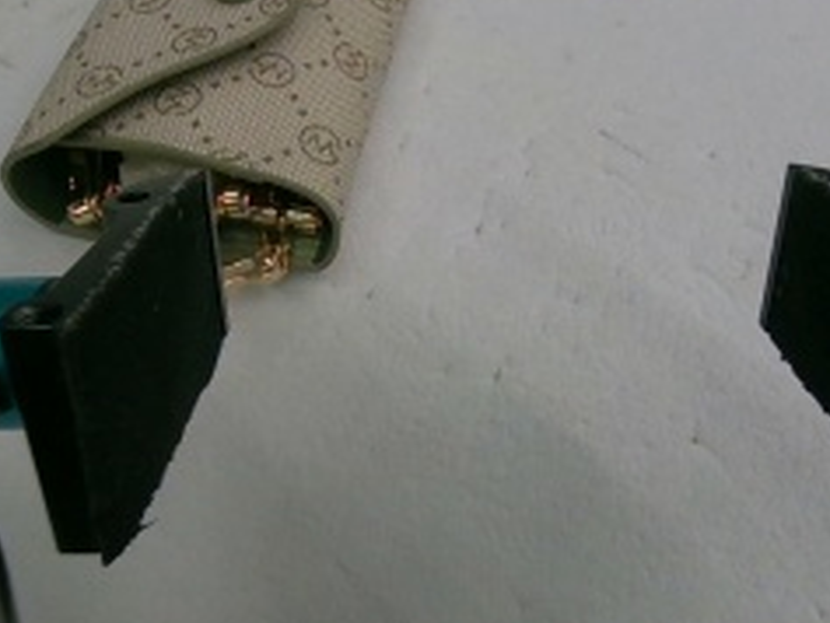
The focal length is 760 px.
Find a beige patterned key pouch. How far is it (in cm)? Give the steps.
Location: (218, 71)
Edge pixels: (92, 14), (374, 99)
Size in pixels = √((374 − 92)² + (99 − 14)²) = 295 px
True size ≈ 5.7 cm
Depth = focal length × true size ÷ size in pixels = 760 × 5.7 ÷ 295 = 14.7 cm
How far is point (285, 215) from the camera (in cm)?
14.3
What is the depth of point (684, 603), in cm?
12.1
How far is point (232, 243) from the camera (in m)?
0.145
